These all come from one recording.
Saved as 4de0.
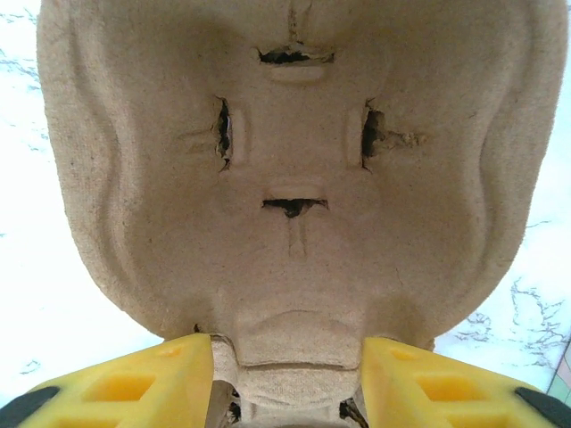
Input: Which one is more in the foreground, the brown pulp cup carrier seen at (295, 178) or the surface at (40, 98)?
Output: It's the brown pulp cup carrier seen at (295, 178).
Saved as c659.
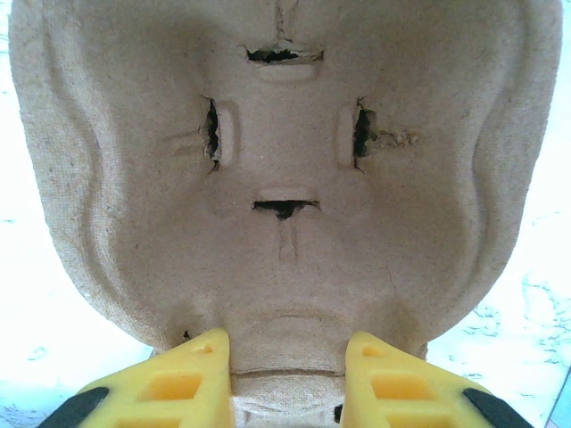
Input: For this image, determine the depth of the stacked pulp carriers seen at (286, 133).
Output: The stacked pulp carriers seen at (286, 133) sits about 0.111m away.
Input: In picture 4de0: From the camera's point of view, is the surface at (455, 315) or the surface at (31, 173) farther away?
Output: The farther one is the surface at (31, 173).
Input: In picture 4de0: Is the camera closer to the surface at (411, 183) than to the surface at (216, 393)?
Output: yes
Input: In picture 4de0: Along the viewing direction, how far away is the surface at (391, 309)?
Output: Looks like 0.091m.
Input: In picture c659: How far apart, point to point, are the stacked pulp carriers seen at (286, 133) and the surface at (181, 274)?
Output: My estimate is 0.053m.
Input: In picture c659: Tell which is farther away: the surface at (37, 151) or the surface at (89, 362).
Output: The surface at (89, 362) is further.
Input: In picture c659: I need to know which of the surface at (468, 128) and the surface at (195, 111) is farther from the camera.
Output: The surface at (195, 111) is further.
